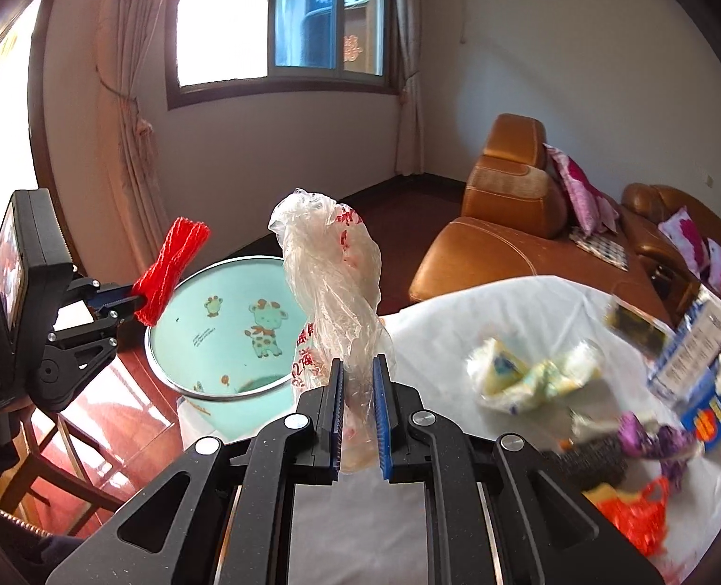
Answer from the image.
Input: At which pixel can you see the bin, and how far away, in mm?
Output: (227, 323), 394 millimeters
Input: Where in the image can you see a white cloth?
Output: (499, 323)
